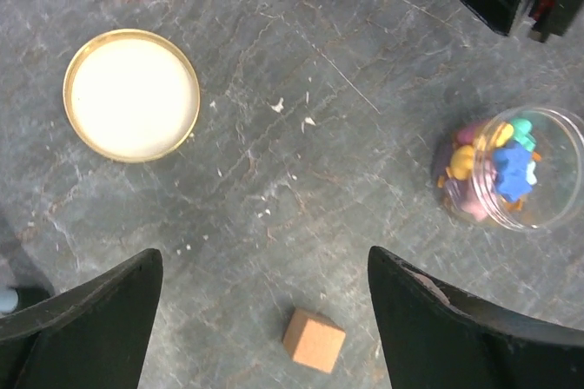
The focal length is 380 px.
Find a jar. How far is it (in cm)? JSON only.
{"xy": [514, 167], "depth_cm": 24.0}
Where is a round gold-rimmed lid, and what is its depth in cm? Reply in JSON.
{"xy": [122, 34], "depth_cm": 24.4}
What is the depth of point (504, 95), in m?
0.301
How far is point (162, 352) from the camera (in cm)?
26.0
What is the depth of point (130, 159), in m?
0.247
